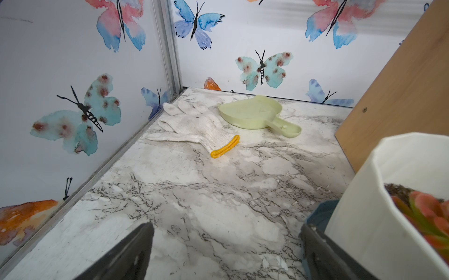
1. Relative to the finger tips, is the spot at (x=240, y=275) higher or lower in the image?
lower
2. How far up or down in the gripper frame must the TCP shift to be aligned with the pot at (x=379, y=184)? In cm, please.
2.8 up
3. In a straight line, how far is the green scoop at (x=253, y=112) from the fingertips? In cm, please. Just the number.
31.3
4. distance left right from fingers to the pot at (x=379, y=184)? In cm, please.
8.7 to the right
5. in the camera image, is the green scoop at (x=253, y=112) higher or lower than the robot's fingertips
higher
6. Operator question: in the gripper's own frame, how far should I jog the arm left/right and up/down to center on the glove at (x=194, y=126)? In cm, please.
6.2 to the left / 2.4 down
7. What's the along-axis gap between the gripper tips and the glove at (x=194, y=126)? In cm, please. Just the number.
22.5
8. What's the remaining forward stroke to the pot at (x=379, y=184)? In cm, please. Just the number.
0.7
